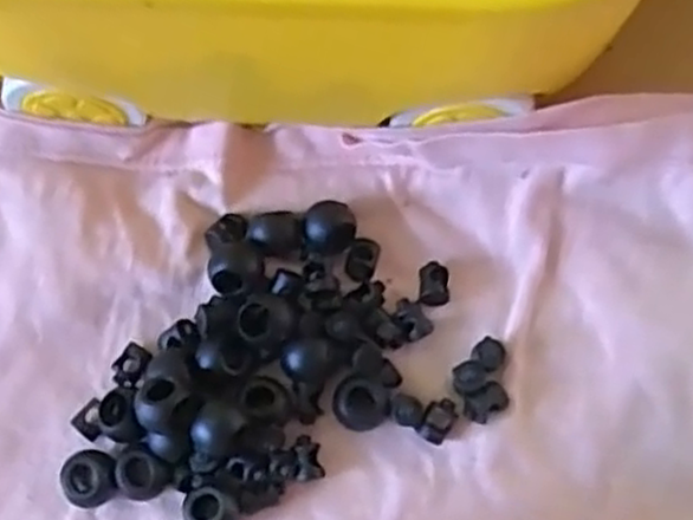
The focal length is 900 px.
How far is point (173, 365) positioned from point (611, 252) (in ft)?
0.426

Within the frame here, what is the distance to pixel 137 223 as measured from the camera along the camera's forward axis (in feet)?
0.866

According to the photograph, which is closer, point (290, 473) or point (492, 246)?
point (290, 473)

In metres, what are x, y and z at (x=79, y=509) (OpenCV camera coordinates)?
(-0.075, 0.070, 0.247)

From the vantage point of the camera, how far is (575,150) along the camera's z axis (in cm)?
25.4

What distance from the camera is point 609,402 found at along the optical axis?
0.834 feet

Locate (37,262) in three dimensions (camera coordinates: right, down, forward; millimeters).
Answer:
(-89, 1, 257)

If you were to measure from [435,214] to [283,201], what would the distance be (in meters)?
0.046

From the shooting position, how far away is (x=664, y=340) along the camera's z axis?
255 mm

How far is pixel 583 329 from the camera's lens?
0.851 feet

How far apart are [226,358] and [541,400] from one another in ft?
0.295

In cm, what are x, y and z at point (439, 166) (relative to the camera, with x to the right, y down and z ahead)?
(2.7, -2.7, 26.5)

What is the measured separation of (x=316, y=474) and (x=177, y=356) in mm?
51

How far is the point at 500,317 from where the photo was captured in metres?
0.261

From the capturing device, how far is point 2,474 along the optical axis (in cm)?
24.9

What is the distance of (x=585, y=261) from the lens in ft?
0.864

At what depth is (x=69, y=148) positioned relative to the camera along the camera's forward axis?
266 millimetres

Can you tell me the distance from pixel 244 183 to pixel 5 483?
0.360ft

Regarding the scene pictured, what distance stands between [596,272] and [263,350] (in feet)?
0.324
